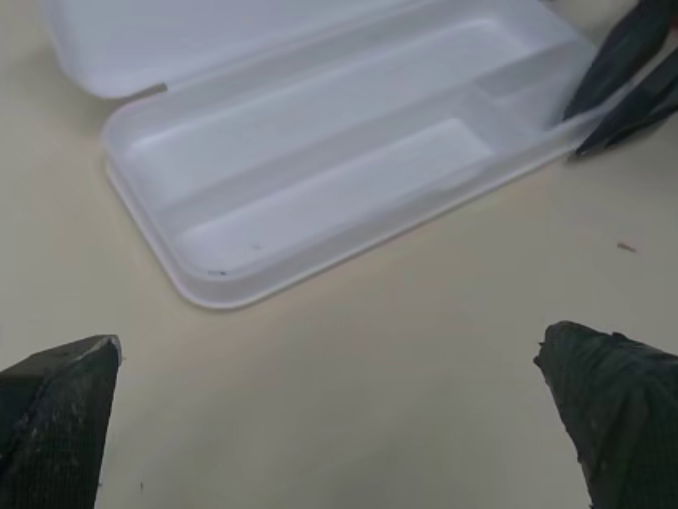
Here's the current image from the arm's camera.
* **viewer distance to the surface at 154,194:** 9.4 inches
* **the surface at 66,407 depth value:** 2.9 inches
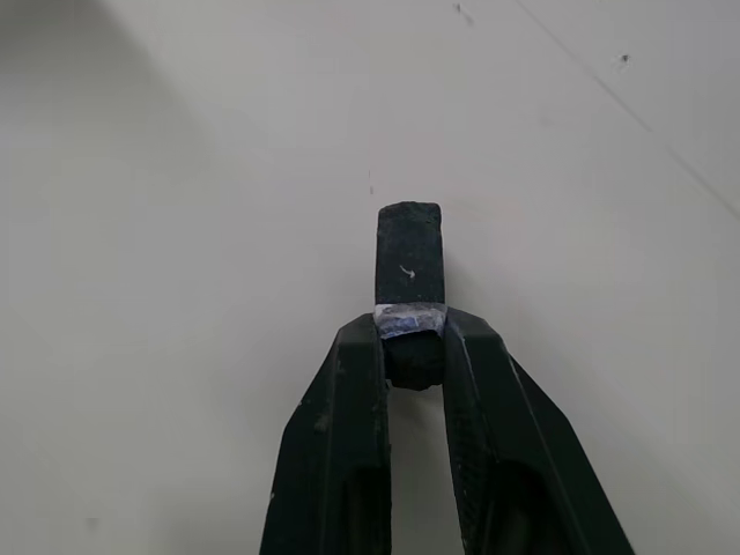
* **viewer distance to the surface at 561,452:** 2.4 inches
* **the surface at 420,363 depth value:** 3.4 inches
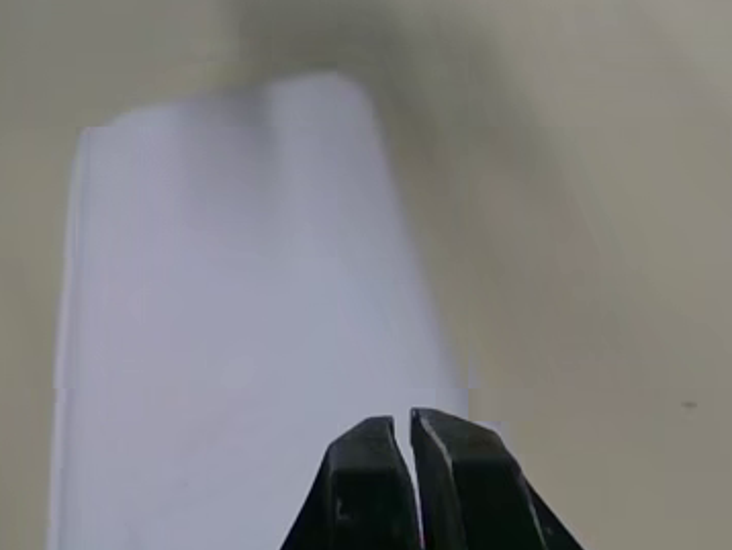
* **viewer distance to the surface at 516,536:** 2.6 inches
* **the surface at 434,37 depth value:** 11.5 inches
